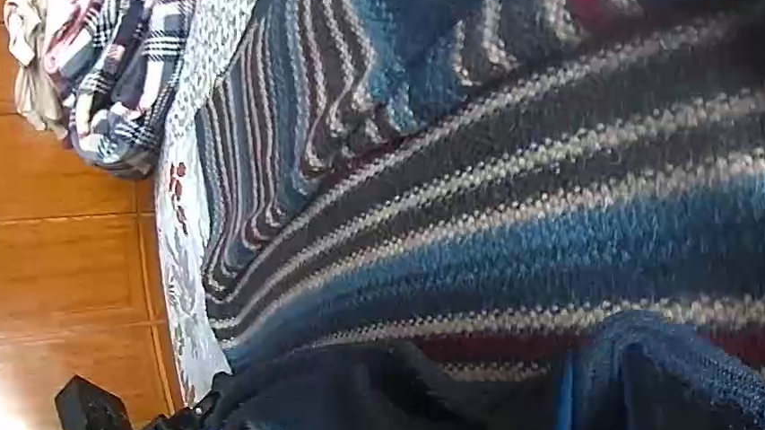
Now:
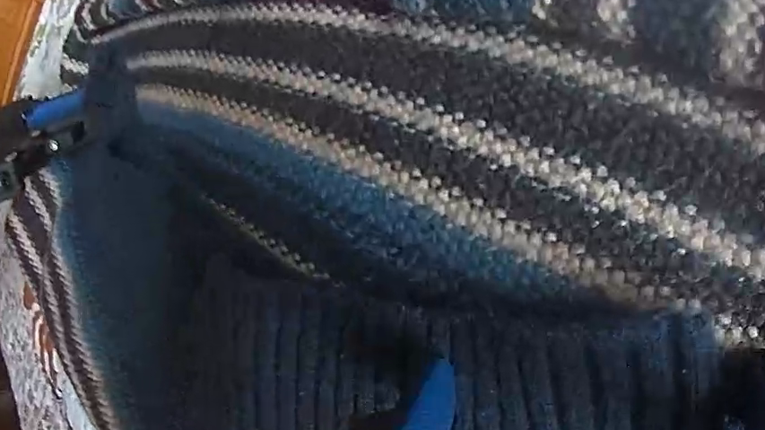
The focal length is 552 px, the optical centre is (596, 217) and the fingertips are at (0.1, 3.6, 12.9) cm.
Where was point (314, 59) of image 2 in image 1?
[379, 197]
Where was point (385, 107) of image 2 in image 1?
[430, 194]
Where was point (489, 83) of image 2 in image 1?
[473, 139]
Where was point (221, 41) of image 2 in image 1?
[319, 230]
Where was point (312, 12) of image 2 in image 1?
[362, 173]
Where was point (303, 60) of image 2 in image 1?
[373, 202]
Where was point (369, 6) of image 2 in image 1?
[391, 147]
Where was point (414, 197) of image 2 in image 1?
[470, 229]
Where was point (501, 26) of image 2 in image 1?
[461, 105]
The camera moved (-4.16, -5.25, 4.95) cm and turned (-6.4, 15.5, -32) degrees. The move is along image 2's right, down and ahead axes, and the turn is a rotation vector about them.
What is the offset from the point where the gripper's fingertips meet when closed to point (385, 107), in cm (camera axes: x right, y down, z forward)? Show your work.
Same point in image 1: (430, 194)
Lens distortion: significant, but it mostly cancels in the depth
With the camera's turn undone = (430, 194) rotated by (6.4, -15.5, 32) degrees = (314, -14)
Parallax in y = -14 − 107 = -121 px
Pixels from centre = -14 − 217 = -231 px
Depth = (focal length × move down − pixels from centre × move ahead) ÷ parallax = (552 × (-5.25) − (-231) × 4.95) ÷ (-121) = (-2898 − (-1143.45)) ÷ (-121) = -1754.55 ÷ (-121) = 14.5 cm
Right of the camera ≈ -6.0 cm
Down from the camera ≈ -3.1 cm
Offset = (right, down, depth) − fingertips = (-6.0, -3.1, 14.5) − (0.1, 3.6, 12.9) = (-6.1, -6.7, 1.6) cm
Between the fingers? no
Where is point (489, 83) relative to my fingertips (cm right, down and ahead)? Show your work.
Same point in image 1: (473, 139)
Lens distortion: small
With the camera's turn undone = (473, 139) rotated by (6.4, -15.5, 32) degrees = (393, -37)
Parallax in y = -37 − 83 = -120 px
Pixels from centre = -37 − 217 = -254 px
Depth = (focal length × move down − pixels from centre × move ahead) ÷ parallax = (552 × (-5.25) − (-254) × 4.95) ÷ (-120) = (-2898 − (-1257.3)) ÷ (-120) = -1640.7 ÷ (-120) = 13.7 cm
Right of the camera ≈ -2.8 cm
Down from the camera ≈ -3.4 cm
Offset = (right, down, depth) − fingertips = (-2.8, -3.4, 13.7) − (0.1, 3.6, 12.9) = (-2.9, -7.0, 0.8) cm
Between the fingers? no
